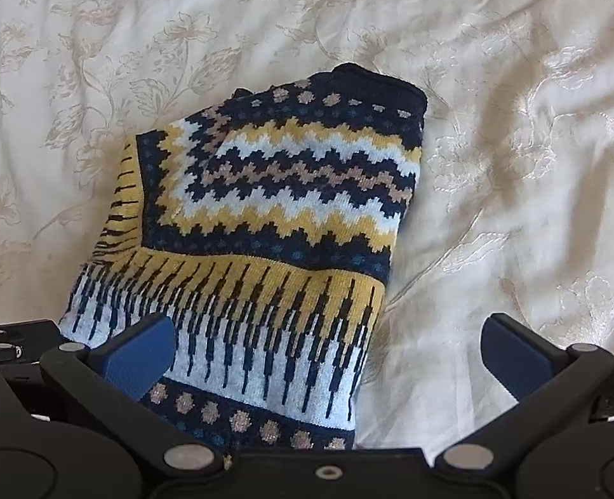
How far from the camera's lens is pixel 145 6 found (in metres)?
0.489

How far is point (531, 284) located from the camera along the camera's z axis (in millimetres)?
269

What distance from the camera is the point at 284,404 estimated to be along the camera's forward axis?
24.6cm

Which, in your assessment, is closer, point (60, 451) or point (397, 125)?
point (60, 451)

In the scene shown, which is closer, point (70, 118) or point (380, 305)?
point (380, 305)

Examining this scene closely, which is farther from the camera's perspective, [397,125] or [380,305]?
[397,125]

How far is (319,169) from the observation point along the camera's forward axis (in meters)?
0.300

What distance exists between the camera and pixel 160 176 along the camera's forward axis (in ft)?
1.140

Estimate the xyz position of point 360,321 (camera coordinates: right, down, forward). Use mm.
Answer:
(29, 39, 253)

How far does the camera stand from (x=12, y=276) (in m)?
0.371

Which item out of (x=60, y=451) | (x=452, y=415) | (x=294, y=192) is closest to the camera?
(x=60, y=451)

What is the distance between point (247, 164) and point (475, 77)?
201mm

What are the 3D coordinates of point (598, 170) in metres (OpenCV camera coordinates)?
(0.208, -0.053, 0.289)

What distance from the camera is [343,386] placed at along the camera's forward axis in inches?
9.66

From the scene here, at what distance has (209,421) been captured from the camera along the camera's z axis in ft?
0.835

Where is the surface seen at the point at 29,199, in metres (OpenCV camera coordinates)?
(-0.277, -0.044, 0.412)

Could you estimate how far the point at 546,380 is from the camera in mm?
92

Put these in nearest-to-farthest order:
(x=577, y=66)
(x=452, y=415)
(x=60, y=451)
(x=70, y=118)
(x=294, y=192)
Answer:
1. (x=60, y=451)
2. (x=452, y=415)
3. (x=294, y=192)
4. (x=577, y=66)
5. (x=70, y=118)

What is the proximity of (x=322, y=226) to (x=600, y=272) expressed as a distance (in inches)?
7.07

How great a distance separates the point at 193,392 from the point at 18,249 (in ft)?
0.829

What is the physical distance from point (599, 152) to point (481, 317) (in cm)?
15.8

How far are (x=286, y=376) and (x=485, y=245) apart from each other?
0.147m

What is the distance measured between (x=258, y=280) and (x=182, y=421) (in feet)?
0.317
